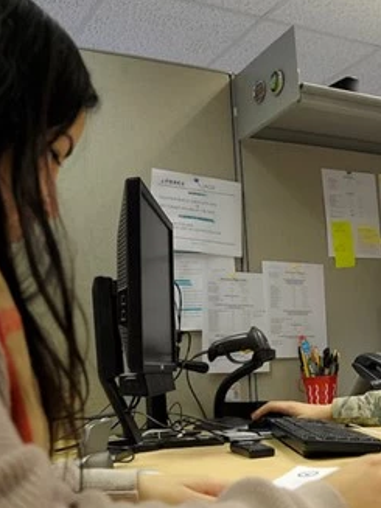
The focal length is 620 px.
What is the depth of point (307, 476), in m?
0.79
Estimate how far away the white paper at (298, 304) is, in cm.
167.5
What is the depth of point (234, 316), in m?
1.59
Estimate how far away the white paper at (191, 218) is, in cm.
158.7
